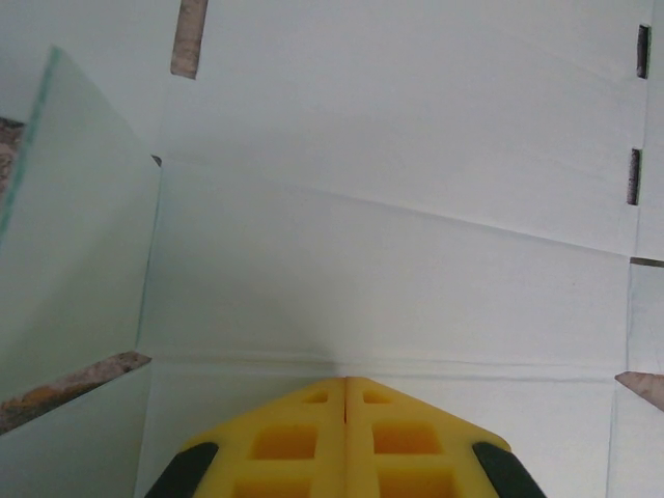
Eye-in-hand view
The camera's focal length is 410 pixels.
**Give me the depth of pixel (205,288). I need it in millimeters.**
roughly 94 mm

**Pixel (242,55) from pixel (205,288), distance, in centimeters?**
roughly 5.6 cm

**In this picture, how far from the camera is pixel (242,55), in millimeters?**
roughly 97 mm

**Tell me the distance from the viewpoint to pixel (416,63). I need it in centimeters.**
roughly 11.2 cm

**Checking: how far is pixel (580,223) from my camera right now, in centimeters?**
roughly 13.0 cm

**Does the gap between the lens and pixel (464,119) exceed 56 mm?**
yes

